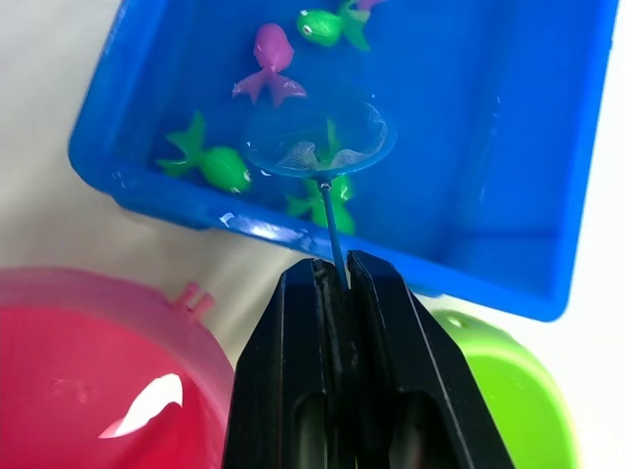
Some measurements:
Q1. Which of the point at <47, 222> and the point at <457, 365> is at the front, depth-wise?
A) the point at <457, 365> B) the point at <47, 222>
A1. A)

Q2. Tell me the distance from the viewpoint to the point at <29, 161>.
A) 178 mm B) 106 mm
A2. A)

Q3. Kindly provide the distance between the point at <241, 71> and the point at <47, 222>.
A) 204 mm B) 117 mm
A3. B)

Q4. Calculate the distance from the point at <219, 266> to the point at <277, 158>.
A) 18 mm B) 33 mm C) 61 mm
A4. C)

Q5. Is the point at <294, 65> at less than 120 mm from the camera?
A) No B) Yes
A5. A)

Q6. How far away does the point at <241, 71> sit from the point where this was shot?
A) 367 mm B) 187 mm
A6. B)

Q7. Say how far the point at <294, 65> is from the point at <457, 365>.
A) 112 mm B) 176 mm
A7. B)

